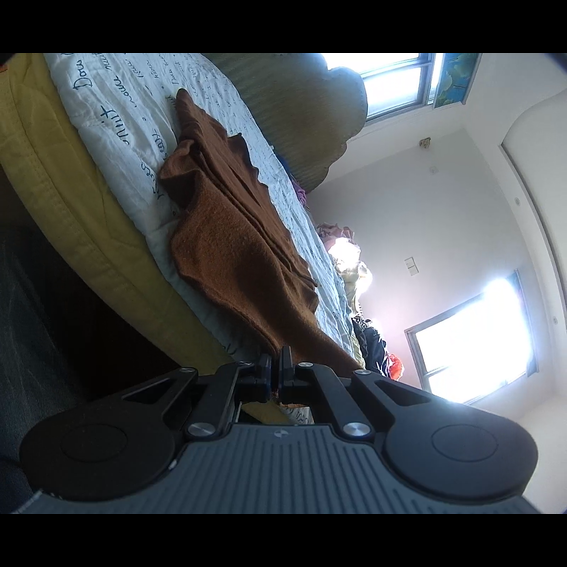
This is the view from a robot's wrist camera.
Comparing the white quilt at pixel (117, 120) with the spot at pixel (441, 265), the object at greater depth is the spot at pixel (441, 265).
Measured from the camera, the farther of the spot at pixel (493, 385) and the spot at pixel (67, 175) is the spot at pixel (493, 385).
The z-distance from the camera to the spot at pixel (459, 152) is 2.15 metres.
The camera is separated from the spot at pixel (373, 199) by 2.52 metres.
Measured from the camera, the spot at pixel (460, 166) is 2.16 metres away.
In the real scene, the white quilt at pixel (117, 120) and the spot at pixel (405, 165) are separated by 2.97 metres, point to point.
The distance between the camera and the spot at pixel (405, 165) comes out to 2.40 metres.
